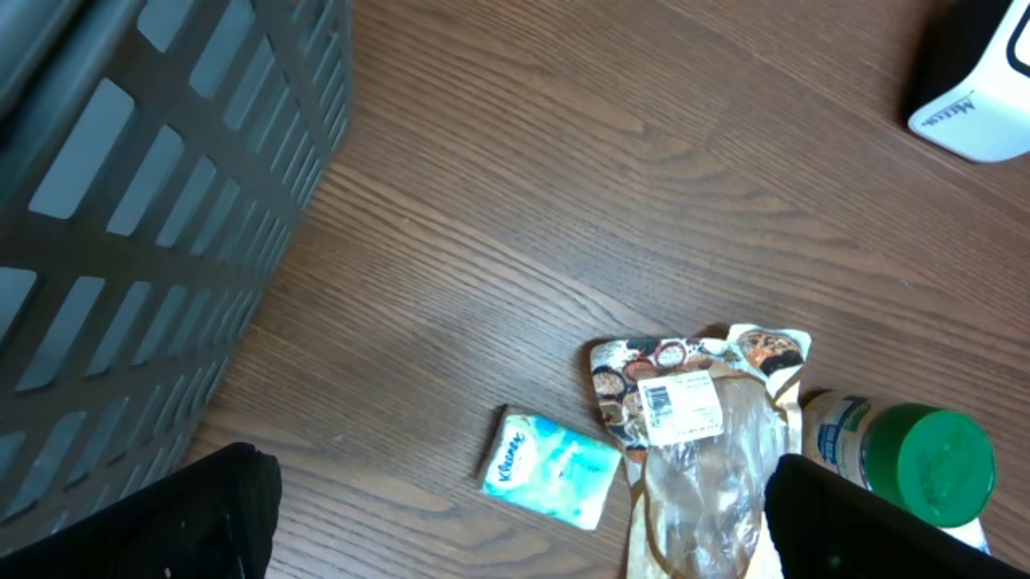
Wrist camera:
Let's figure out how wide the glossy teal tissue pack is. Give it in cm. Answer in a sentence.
A grasp on the glossy teal tissue pack requires a jaw opening of about 5.2 cm.

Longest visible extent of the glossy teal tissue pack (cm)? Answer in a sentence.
The overall length of the glossy teal tissue pack works out to 7.5 cm.

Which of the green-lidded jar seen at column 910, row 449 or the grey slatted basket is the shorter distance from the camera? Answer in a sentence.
Of the green-lidded jar seen at column 910, row 449 and the grey slatted basket, the camera is closer to the grey slatted basket.

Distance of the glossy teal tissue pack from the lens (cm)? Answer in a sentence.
Along the camera's viewing axis, the glossy teal tissue pack is 30.9 cm out.

